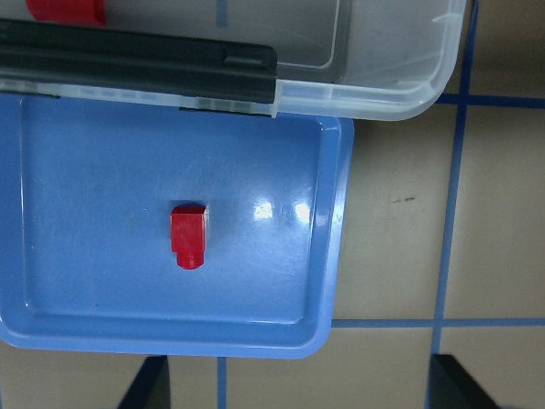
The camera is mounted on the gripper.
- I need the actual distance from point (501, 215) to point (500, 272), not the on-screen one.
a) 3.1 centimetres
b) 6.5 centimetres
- b)
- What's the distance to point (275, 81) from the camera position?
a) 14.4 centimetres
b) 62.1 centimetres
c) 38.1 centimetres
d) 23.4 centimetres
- d)
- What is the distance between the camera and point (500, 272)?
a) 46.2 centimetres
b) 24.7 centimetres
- a)
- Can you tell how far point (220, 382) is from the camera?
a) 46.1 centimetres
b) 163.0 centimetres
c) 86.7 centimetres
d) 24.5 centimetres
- a)
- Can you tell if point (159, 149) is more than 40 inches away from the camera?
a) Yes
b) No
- b)
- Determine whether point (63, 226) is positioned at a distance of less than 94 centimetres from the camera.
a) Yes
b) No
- a)
